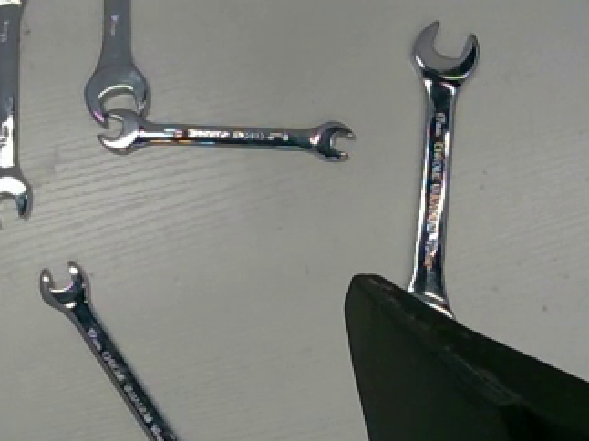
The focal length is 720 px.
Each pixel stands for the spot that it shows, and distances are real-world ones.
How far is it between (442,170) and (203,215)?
0.126 m

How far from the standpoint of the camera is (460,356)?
0.334ft

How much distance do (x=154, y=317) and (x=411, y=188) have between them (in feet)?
0.490

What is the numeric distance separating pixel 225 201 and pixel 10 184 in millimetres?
118

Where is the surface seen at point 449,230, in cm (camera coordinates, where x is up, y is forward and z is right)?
(-0.5, 38.1, 7.8)

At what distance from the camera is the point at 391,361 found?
0.125 meters

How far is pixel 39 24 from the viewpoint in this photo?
1.264 feet

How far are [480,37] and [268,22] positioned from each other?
11.3cm

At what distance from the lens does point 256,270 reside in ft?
1.221

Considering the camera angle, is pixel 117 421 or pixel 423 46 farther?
pixel 423 46

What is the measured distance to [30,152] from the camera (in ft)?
1.227

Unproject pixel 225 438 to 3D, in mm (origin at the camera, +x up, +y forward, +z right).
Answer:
(-109, 358, -35)

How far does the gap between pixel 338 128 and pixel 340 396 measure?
138 millimetres

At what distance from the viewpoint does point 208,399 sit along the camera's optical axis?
14.19 inches

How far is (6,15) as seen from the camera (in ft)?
1.260

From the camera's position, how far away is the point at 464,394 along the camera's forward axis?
0.094 metres

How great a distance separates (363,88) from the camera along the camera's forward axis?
0.390 meters

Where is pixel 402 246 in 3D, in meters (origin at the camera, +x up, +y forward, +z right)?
(-0.013, 0.379, 0.054)

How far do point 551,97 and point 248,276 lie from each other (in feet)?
0.604

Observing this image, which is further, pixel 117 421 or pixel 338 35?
pixel 338 35

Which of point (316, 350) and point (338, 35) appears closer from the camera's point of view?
point (316, 350)
